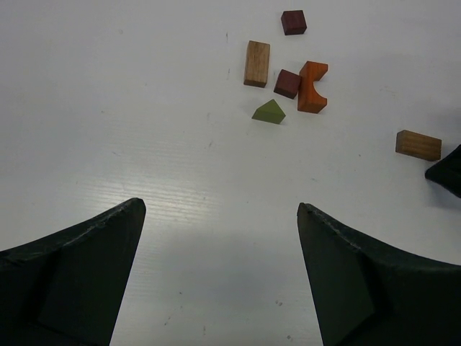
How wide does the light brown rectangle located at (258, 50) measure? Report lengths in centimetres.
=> About 3.0 centimetres, judging by the image.
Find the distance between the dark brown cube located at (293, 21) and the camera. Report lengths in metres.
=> Around 0.396 metres.
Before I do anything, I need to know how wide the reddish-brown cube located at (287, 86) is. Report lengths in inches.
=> I'd put it at 1.2 inches.
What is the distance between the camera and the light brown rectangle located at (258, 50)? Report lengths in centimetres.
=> Around 37.9 centimetres.
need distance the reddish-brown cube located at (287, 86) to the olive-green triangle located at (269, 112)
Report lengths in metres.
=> Approximately 0.054 metres.
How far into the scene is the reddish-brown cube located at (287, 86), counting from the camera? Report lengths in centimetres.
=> Depth: 37.6 centimetres.
